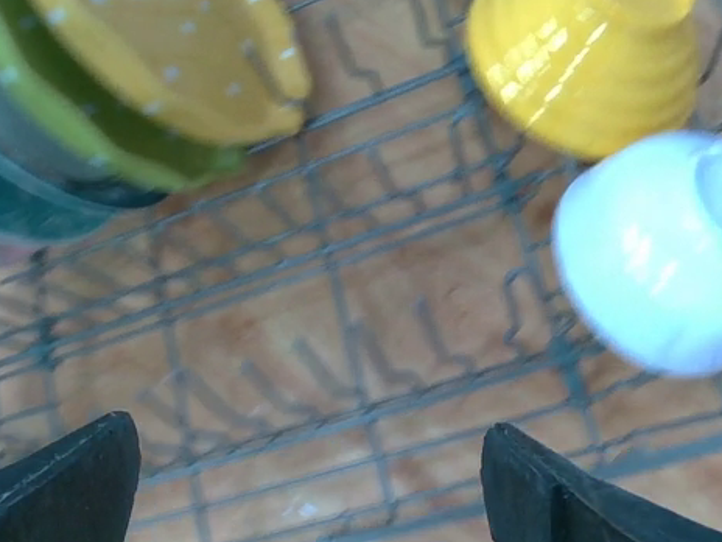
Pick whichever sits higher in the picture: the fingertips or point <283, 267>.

point <283, 267>

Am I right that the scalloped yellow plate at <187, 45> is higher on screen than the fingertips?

yes

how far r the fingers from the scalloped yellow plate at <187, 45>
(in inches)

11.0

